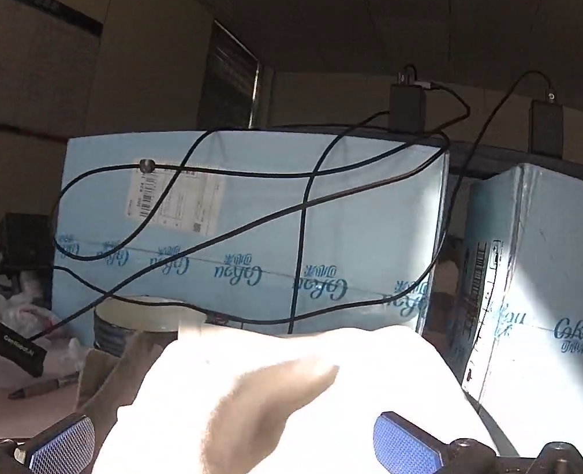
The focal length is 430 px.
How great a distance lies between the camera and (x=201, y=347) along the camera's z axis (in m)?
0.227

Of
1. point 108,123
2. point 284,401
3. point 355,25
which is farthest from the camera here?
point 355,25

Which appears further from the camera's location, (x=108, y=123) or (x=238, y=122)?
(x=238, y=122)

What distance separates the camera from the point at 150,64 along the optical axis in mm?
2658

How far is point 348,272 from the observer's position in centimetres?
39.5

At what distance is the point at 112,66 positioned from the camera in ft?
7.587

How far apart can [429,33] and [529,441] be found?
340.1cm

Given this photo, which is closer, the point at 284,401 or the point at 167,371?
the point at 167,371

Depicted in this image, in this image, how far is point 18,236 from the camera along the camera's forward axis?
54.9cm

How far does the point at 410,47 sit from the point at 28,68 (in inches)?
115.05

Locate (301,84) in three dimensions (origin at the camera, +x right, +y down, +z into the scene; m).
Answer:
(0.132, -1.602, 4.307)

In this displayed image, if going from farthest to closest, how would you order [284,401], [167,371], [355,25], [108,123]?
[355,25] → [108,123] → [284,401] → [167,371]

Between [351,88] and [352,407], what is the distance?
4276 mm

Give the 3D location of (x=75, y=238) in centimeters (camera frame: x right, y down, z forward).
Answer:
(-27.8, -0.6, 51.1)

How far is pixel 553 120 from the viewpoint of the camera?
40.0 cm

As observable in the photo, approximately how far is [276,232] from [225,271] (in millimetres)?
70

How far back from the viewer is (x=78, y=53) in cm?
204.6

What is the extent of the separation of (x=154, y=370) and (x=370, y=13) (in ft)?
10.968

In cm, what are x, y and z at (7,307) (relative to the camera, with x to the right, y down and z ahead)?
(-37.1, 8.1, 47.3)

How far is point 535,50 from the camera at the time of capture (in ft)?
9.079

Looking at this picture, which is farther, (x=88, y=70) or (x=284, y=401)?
(x=88, y=70)

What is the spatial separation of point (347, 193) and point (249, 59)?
13.293 ft

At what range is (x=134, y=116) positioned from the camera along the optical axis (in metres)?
2.585
